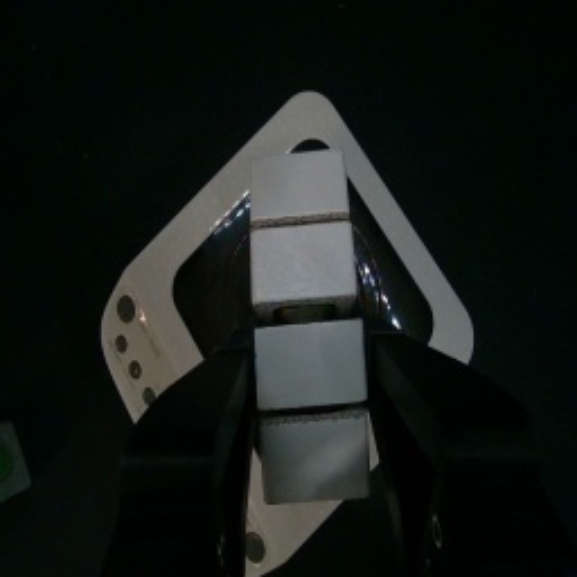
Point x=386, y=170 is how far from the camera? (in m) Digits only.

0.235

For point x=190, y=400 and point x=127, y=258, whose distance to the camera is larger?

point x=127, y=258

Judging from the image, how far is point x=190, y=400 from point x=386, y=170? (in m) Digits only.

0.190

